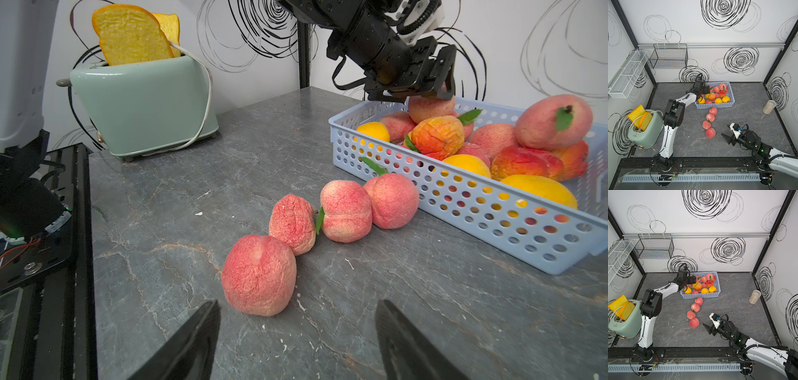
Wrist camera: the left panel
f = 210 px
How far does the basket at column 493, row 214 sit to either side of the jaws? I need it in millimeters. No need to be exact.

right 223 mm

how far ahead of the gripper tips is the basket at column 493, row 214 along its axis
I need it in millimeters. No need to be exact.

145 mm

